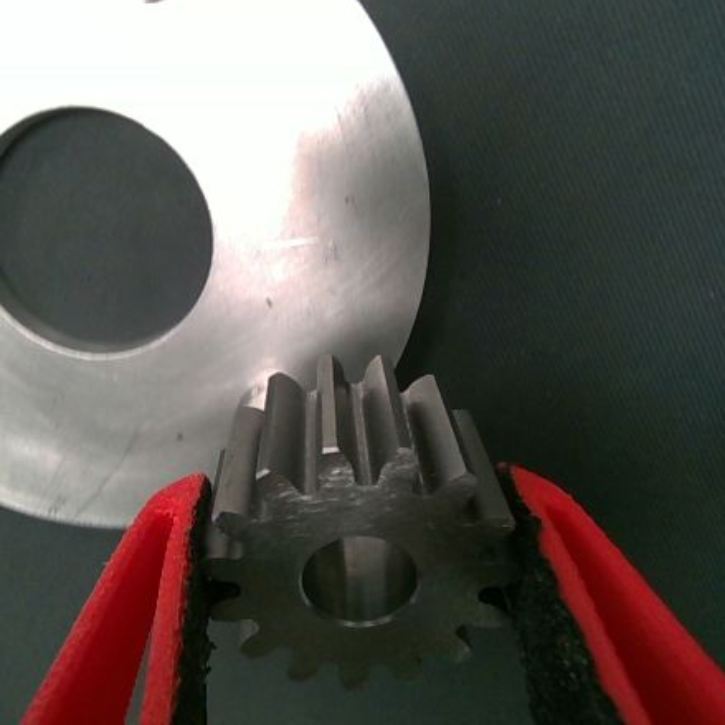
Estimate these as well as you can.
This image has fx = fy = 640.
- Any idea how wide the small steel planetary gear is?
- 3.7 centimetres
- Say the depth of the small steel planetary gear.
- 7.8 centimetres
